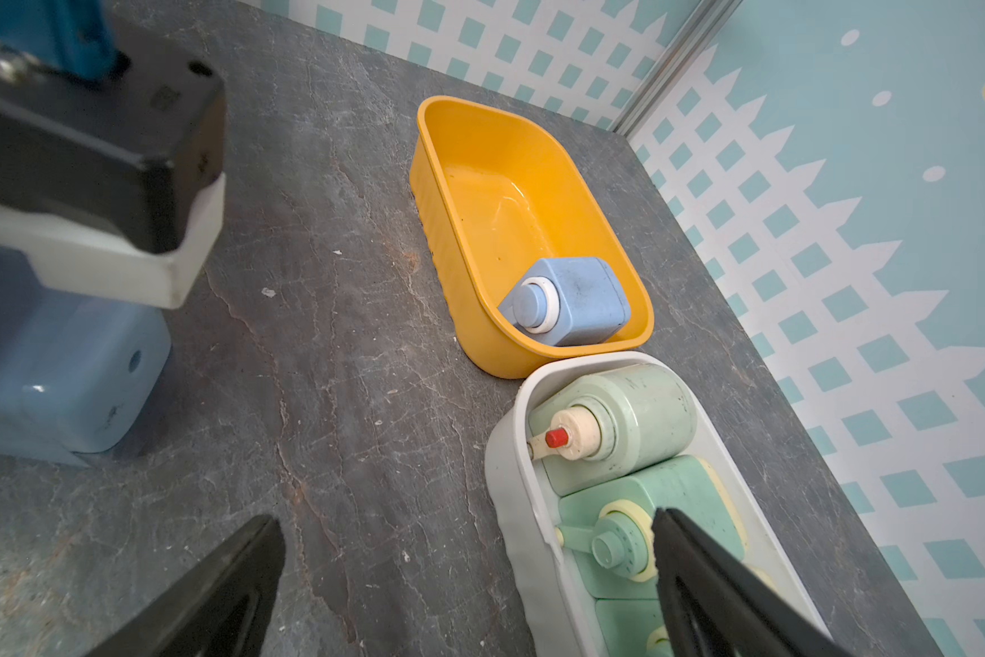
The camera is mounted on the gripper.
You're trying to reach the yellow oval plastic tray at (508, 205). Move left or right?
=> Pretty sure it's right.
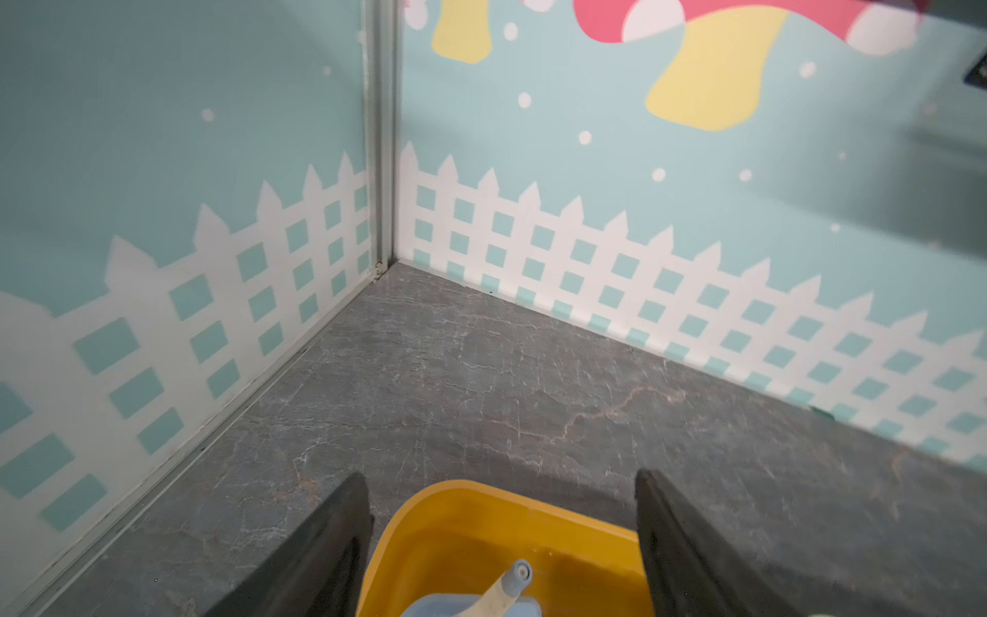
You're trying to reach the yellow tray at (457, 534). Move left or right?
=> Pretty sure it's left.
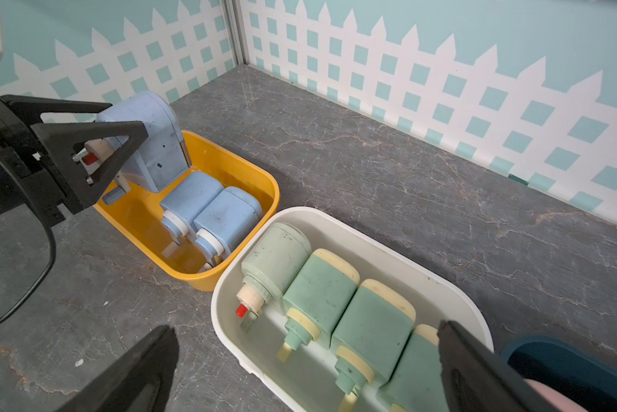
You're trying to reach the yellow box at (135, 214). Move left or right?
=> Pretty sure it's left.
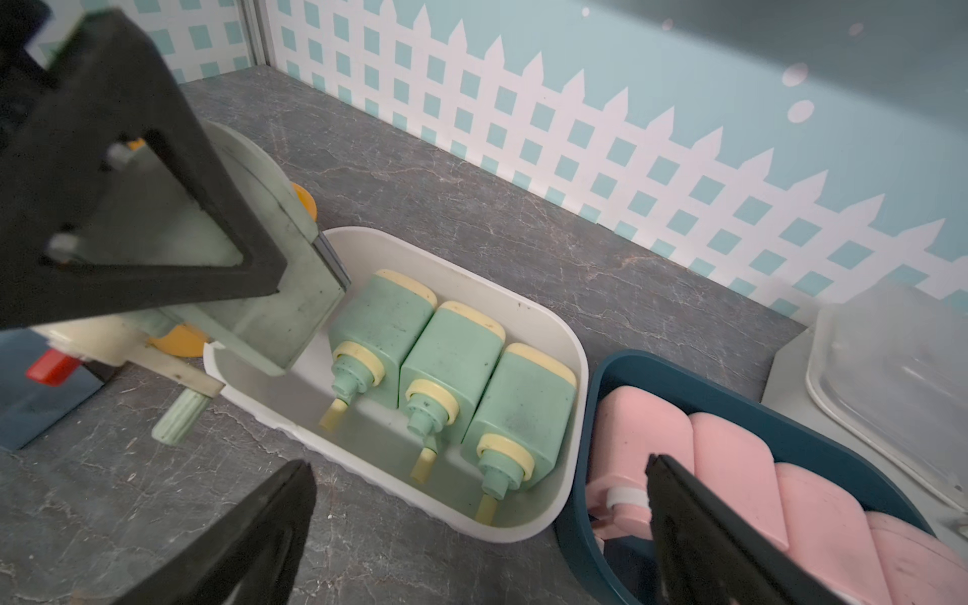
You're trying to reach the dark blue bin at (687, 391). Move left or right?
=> Pretty sure it's right.
